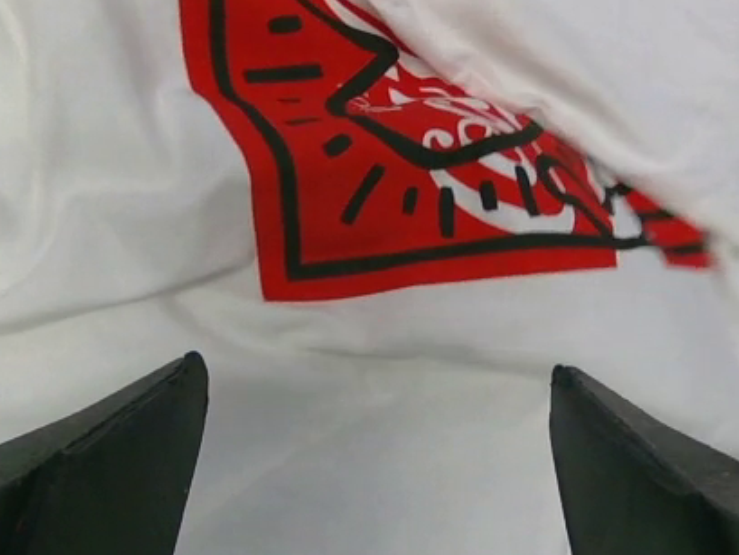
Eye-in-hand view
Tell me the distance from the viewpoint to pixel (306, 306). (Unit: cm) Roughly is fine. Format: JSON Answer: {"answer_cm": 29}
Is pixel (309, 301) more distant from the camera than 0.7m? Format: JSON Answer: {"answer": false}
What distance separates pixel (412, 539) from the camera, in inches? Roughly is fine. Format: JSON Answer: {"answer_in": 12}
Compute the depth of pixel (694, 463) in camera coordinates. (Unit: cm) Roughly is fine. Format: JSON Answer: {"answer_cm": 9}
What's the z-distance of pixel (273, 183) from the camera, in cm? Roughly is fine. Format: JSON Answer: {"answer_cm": 27}
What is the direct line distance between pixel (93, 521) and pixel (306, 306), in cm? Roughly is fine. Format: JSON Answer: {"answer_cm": 19}
